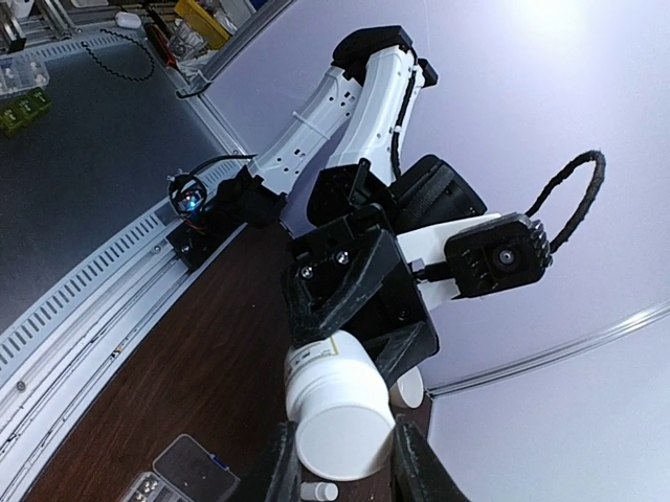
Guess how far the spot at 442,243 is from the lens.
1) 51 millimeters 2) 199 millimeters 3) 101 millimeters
2
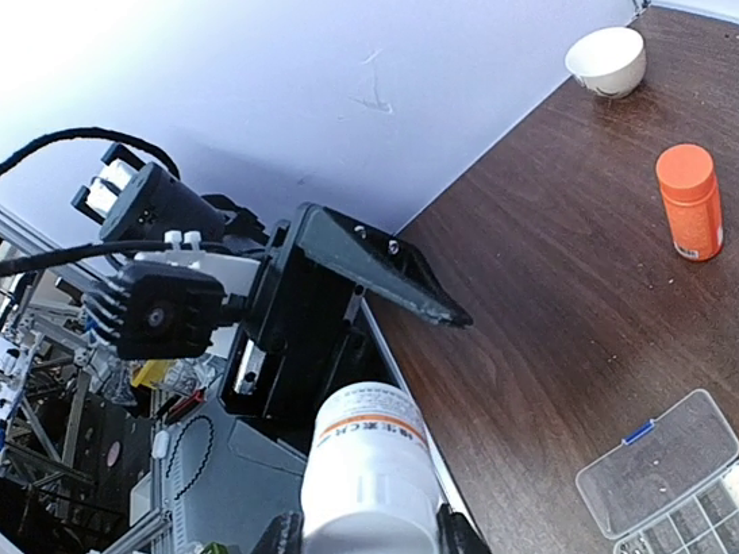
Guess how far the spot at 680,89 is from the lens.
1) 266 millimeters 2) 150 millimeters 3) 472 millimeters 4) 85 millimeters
3
